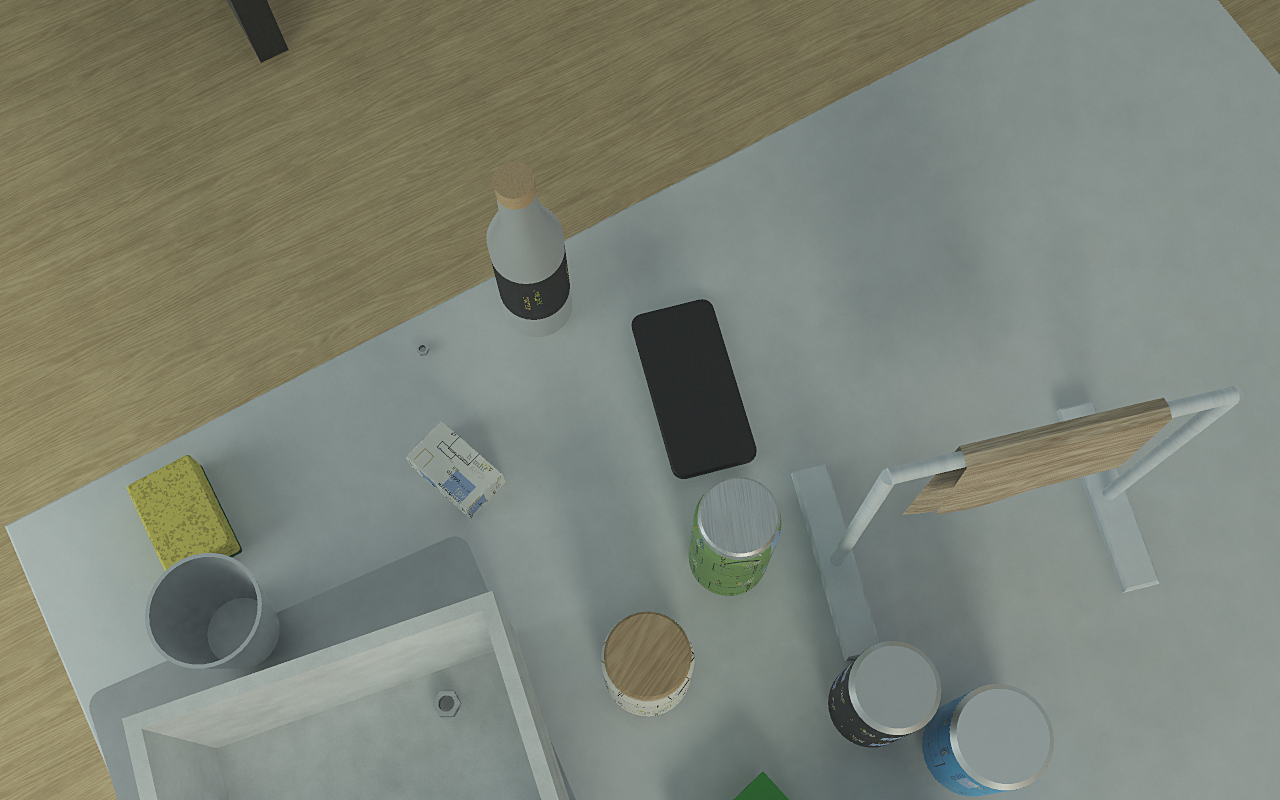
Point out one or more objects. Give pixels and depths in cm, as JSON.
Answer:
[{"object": "jar", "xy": [647, 663], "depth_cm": 98.4}, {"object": "sponge", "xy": [182, 513], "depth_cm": 108.9}]

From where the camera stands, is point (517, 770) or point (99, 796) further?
point (99, 796)

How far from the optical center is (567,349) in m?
1.170

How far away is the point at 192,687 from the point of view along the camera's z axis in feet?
3.537

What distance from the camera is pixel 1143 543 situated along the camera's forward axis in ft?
3.610

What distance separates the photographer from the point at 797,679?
42.45 inches

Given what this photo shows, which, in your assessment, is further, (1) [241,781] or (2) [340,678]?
(1) [241,781]

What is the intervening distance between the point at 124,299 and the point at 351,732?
41.96 inches

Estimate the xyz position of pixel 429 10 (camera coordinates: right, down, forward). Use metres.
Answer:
(-0.322, -0.596, 2.064)

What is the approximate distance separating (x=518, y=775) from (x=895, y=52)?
4.484 feet

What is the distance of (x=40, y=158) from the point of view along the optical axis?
198.4 centimetres

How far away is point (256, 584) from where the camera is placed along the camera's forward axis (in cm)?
100.2

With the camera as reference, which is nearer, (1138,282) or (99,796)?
(1138,282)

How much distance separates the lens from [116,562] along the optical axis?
43.76 inches

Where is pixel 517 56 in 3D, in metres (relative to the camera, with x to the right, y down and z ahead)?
(-0.185, -0.519, 2.037)

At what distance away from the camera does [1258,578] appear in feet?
3.618

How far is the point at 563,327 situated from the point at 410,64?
1004 mm

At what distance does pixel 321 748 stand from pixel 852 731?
0.413m
